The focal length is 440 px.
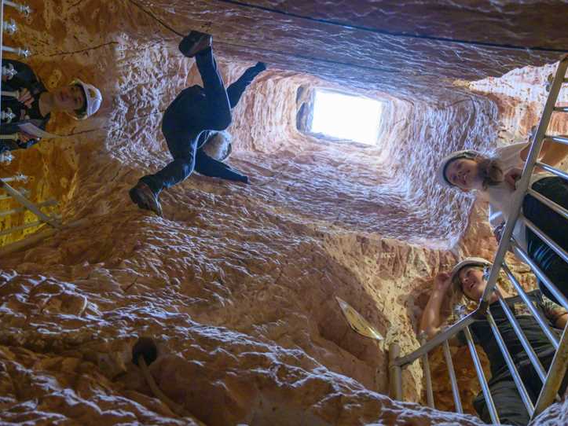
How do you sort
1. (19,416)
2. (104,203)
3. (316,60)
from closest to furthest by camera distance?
1. (19,416)
2. (104,203)
3. (316,60)

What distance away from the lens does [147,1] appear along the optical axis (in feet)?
8.05

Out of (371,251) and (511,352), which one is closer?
(511,352)

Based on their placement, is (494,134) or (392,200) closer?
(494,134)

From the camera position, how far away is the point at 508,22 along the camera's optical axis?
52.6 inches

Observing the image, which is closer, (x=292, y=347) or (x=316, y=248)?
(x=292, y=347)

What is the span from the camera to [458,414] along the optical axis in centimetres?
134

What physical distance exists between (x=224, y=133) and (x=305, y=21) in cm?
204

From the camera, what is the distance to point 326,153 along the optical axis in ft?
19.8

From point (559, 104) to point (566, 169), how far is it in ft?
1.67

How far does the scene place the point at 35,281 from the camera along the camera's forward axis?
159 centimetres

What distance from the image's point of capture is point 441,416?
1.26 m

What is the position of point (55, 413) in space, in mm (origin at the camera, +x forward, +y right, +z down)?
(1068, -556, 489)

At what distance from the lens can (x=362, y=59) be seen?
2.71m

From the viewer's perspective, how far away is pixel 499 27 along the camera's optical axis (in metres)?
1.39

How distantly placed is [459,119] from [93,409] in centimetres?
369

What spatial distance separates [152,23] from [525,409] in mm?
2873

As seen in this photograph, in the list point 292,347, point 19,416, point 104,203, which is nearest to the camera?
point 19,416

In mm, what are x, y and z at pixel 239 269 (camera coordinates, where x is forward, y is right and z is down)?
(2239, -229, 292)

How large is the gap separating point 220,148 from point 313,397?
283 centimetres

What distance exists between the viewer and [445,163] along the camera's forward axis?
259cm

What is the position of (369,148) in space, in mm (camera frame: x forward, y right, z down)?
(6721, 1322, -987)

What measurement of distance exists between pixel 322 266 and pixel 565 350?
4.87ft
